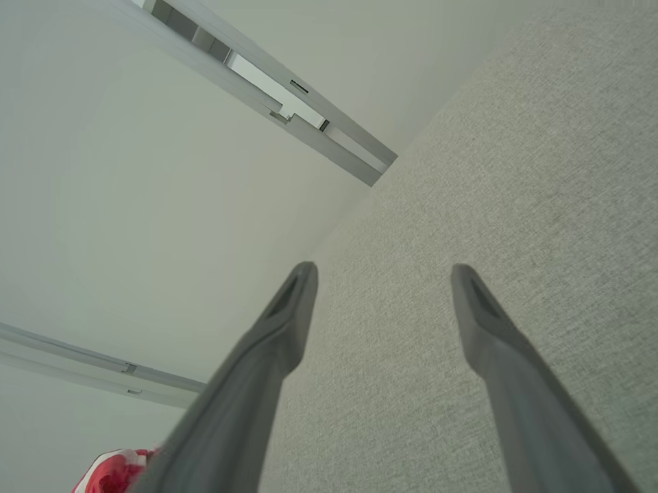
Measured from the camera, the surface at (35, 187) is 0.788 m away.
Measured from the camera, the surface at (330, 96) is 0.646 m away.
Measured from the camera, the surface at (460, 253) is 0.221 m away.
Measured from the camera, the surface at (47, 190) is 0.792 m away.
